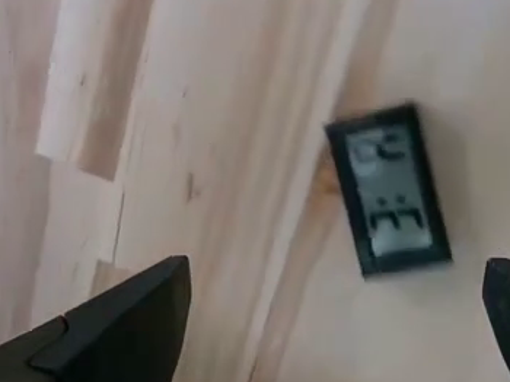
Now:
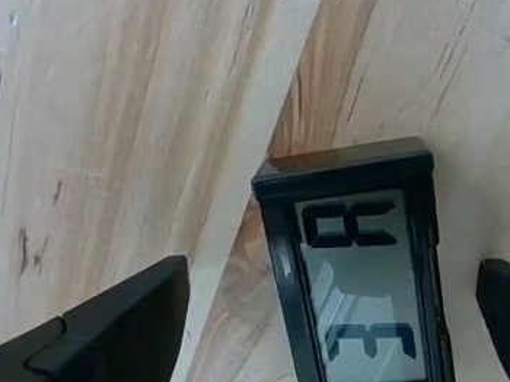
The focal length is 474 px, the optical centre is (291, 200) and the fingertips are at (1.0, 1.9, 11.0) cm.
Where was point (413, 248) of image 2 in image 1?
[414, 160]
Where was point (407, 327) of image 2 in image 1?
[416, 210]
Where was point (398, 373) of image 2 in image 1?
[413, 239]
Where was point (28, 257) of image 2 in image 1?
[192, 191]
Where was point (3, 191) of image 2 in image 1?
[181, 151]
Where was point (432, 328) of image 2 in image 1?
[430, 210]
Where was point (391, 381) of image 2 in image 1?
[409, 243]
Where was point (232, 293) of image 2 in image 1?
[312, 205]
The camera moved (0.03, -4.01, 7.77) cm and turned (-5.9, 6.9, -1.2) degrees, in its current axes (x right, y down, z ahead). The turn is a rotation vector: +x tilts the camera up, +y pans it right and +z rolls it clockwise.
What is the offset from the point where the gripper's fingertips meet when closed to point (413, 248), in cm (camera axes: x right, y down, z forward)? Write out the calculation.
Match in image 1: (414, 160)
Lens distortion: small
With the camera's turn undone = (414, 160) rotated by (5.9, -6.9, 1.2) degrees = (357, 114)
Disparity in y = 114 - 248 = -134 px
Pixels from centre = 114 - 200 = -86 px
Depth = (focal length × move down - pixels from centre × move ahead) / disparity = (474 × (-4.01) - (-86) × 7.77) / (-134) = (-1900.74 - (-668.22)) / (-134) = -1232.52 / (-134) = 9.2 cm
Right of the camera = (x - centre x) × depth / focal length = (413 - 291) × 9.2 / 474 = 2.4 cm
Down from the camera = (y - centre y) × depth / focal length = (248 - 200) × 9.2 / 474 = 0.9 cm
From the fingertips = (right, down, depth) - fingertips = (2.4, 0.9, 9.2) - (1.0, 1.9, 11.0) = (1.4, -1.0, -1.8) cm
Is that point where the fingertips would close? maybe
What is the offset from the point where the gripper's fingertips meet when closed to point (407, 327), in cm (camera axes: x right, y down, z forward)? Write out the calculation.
Match in image 1: (416, 210)
Lens distortion: small
With the camera's turn undone = (416, 210) rotated by (5.9, -6.9, 1.2) degrees = (357, 163)
Disparity in y = 163 - 327 = -164 px
Pixels from centre = 163 - 200 = -37 px
Depth = (focal length × move down - pixels from centre × move ahead) / disparity = (474 × (-4.01) - (-37) × 7.77) / (-164) = (-1900.74 - (-287.49)) / (-164) = -1613.25 / (-164) = 9.8 cm
Right of the camera = (x - centre x) × depth / focal length = (407 - 291) × 9.8 / 474 = 2.4 cm
Down from the camera = (y - centre y) × depth / focal length = (327 - 200) × 9.8 / 474 = 2.6 cm
From the fingertips = (right, down, depth) - fingertips = (2.4, 2.6, 9.8) - (1.0, 1.9, 11.0) = (1.4, 0.7, -1.2) cm
Is that point where the fingertips would close? yes
